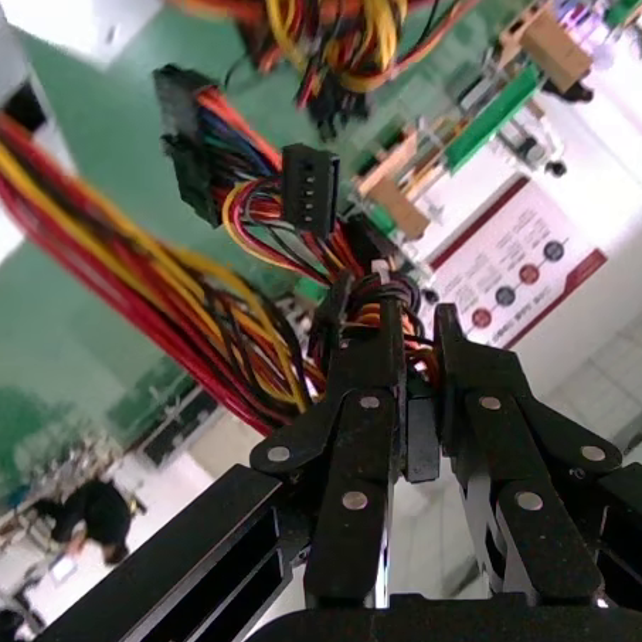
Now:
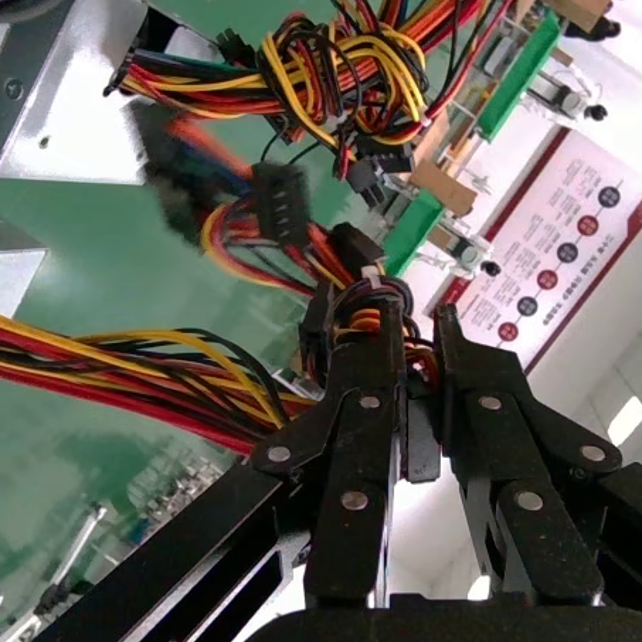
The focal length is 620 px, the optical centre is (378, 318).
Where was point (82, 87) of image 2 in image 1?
out of view
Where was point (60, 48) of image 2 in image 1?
out of view
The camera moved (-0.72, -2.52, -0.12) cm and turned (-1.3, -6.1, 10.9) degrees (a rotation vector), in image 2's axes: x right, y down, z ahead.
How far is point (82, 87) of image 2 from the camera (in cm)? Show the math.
In image 1: out of view, so can't triangulate
Depth ~ 20.5 cm
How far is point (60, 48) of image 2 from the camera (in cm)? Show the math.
In image 1: out of view, so can't triangulate
Depth ~ 18.5 cm
